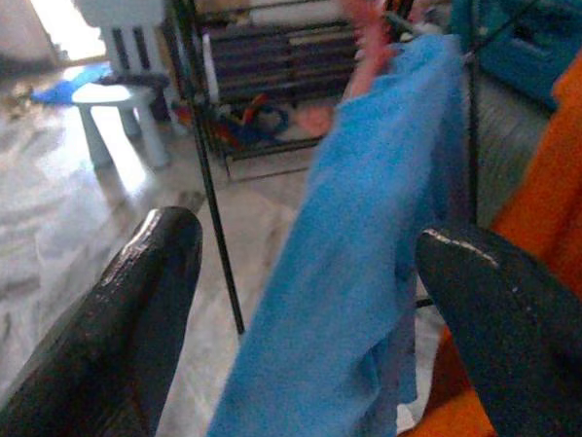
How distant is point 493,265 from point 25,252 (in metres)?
1.368

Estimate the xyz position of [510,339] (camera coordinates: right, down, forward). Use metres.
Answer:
(0.037, 0.020, 0.067)

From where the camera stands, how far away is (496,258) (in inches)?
2.90

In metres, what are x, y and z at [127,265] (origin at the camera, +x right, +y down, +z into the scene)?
(-0.030, 0.008, 0.072)

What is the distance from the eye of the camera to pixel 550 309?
2.47 inches

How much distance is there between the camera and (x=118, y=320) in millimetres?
61

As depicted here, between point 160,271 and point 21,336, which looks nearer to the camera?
point 160,271

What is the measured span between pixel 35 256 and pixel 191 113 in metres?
0.784

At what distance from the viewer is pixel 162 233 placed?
0.272ft

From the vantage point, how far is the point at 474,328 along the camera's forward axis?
3.05 inches

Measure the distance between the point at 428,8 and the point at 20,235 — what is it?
4.539ft

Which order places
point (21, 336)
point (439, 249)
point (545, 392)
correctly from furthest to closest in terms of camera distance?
point (21, 336), point (439, 249), point (545, 392)

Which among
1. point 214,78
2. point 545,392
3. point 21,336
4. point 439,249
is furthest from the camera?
point 21,336

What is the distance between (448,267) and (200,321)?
0.935 m

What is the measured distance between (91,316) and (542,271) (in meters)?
0.076

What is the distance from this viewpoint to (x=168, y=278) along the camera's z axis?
0.250ft

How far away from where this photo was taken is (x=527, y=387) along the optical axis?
0.064 m

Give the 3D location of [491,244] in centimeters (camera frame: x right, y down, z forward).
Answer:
(3.9, 0.5, 7.8)

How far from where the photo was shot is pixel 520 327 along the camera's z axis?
0.065m

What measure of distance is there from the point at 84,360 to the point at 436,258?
0.243 feet

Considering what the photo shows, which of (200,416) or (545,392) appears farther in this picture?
(200,416)

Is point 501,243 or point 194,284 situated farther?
point 194,284

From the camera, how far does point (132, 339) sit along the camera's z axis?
2.42 inches
